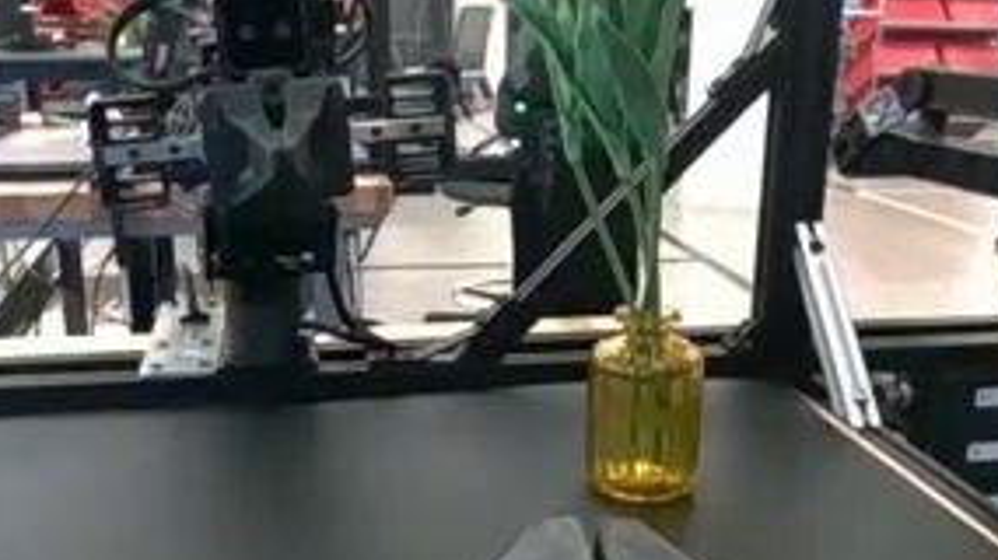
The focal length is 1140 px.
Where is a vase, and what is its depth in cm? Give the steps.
Location: (646, 369)
Endpoints: (646, 316), (646, 502)
Size in pixels = 502 - 316 = 186 px
Real size: about 9.9 cm
Distance from the camera = focal length * real size / size in pixels = 1140 * 9.9 / 186 = 60.7 cm
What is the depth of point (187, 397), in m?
0.747
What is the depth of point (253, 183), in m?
0.538
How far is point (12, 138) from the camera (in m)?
2.214
